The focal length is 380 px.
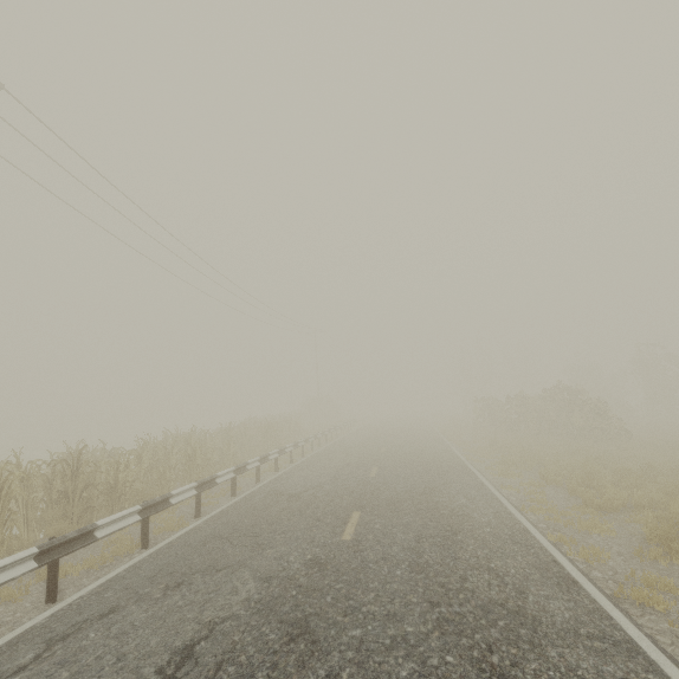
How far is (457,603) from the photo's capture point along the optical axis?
4638mm

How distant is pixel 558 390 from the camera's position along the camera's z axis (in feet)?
81.1

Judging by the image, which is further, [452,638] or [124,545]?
[124,545]

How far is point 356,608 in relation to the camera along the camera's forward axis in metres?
4.55

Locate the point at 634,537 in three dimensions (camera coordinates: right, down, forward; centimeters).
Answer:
(586, 398, 731)

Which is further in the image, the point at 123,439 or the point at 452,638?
the point at 123,439

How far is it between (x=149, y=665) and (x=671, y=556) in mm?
7991

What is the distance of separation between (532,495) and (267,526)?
7.67 metres

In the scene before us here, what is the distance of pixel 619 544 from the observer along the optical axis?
22.9ft

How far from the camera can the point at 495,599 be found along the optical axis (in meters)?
4.76

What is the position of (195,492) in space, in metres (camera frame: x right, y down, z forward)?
(-3.40, 3.68, 8.82)

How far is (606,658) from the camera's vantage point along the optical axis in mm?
3674

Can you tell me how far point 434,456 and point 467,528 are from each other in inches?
386

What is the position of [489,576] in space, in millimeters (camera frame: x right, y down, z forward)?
(2196, 3510, 5384)

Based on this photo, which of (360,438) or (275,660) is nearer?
(275,660)

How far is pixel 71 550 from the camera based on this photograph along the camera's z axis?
17.9ft

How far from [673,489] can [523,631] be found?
817cm

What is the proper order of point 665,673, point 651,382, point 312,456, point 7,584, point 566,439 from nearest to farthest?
1. point 665,673
2. point 7,584
3. point 312,456
4. point 566,439
5. point 651,382

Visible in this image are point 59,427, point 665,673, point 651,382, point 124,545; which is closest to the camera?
point 665,673

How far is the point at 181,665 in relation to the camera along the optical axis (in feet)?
11.9
